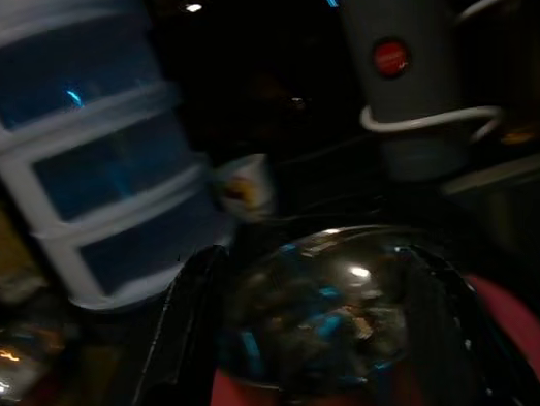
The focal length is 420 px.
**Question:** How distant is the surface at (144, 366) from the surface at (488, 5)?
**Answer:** About 55.3 cm apart.

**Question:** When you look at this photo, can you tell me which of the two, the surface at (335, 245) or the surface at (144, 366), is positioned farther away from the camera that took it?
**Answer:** It's the surface at (335, 245).

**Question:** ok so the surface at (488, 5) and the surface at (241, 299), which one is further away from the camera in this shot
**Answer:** The farther one is the surface at (488, 5).

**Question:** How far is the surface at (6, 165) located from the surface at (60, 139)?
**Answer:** 8.4 cm or so.

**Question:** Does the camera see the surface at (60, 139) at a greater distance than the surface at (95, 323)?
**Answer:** No

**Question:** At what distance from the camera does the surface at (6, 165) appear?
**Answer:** It's about 46.3 cm away.

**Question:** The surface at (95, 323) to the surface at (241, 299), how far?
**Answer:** It's about 31.1 cm.

